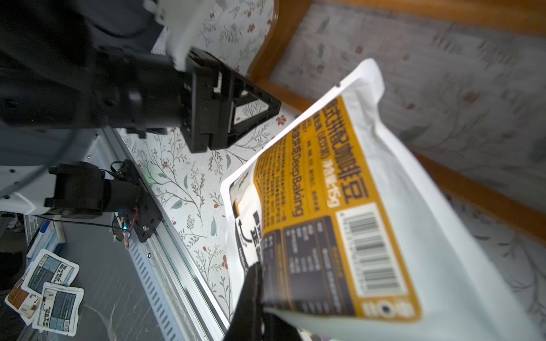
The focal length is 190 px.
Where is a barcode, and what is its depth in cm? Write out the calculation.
Pixel: (372, 259)
Endpoints: (348, 258), (391, 246)
Apparent size = √((391 − 348)² + (258 − 246)²) = 45 px
Actual size ≈ 1.3 cm
Depth = focal length × actual size ÷ apparent size = 190 × 1.3 ÷ 45 = 5.5 cm
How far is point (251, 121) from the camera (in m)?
0.20
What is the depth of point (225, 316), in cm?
29.0
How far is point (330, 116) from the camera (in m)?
0.10
